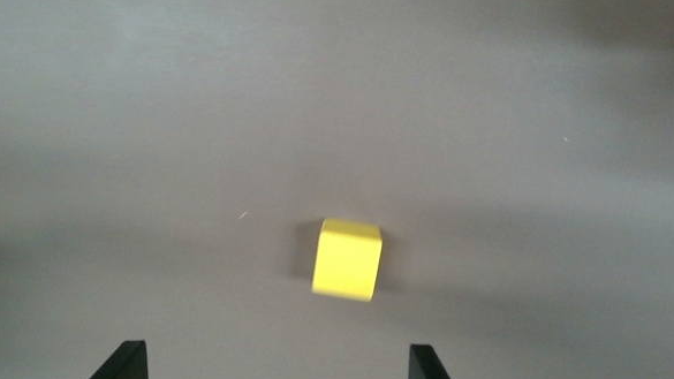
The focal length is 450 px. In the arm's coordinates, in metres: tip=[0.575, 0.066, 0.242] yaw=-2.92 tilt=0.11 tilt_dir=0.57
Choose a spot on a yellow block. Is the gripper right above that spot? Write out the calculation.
Yellow block: at (348, 251)
Where the gripper would land: (323, 224)
Error right in the image ≈ 0.022 m
Error up in the image ≈ -0.018 m
Image right, in the arm's axes = (cos(yaw), sin(yaw)) = (cos(-2.92), sin(-2.92)) = (-0.976, -0.220)
Image up, in the arm's axes = (-sin(yaw), cos(yaw)) = (0.220, -0.976)
Move = error right × image right + error up × image up = 0.022 × (-0.976, -0.220) + (-0.018) × (0.220, -0.976) = (-0.025, 0.013) m
New position = tip + move = (0.575, 0.066) + (-0.025, 0.013) = (0.550, 0.079) m
Distance to move = √((-0.025)² + 0.013²) = 0.028 m
Lined up (within 0.02 m)? 0.028 ≥ 0.02, so no
